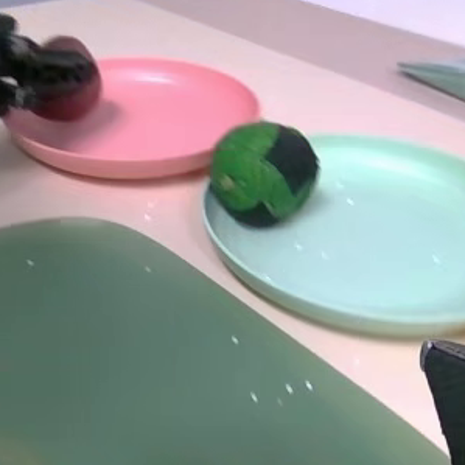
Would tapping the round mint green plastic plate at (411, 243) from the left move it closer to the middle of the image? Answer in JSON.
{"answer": "no"}

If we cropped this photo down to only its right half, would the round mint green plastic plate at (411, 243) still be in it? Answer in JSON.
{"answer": "yes"}

